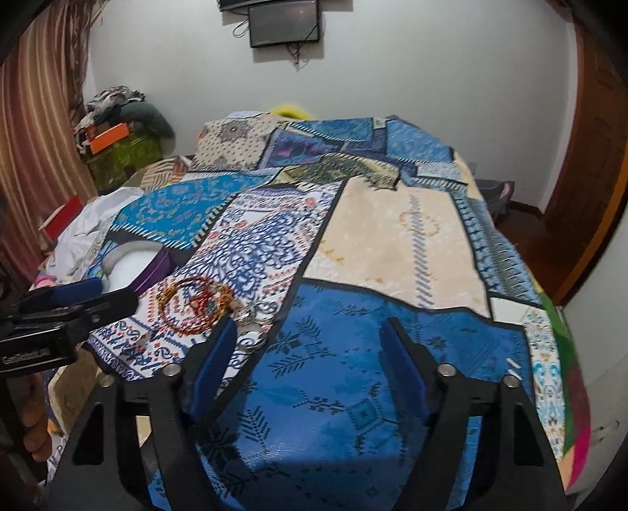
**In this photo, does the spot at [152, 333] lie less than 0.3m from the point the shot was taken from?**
Yep

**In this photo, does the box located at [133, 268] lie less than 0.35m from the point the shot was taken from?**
Yep

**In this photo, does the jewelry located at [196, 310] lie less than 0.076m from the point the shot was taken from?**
Nope

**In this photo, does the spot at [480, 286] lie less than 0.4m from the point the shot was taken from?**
Yep

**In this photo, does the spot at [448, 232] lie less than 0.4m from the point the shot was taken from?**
Yep

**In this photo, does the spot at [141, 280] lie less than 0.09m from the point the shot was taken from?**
Nope

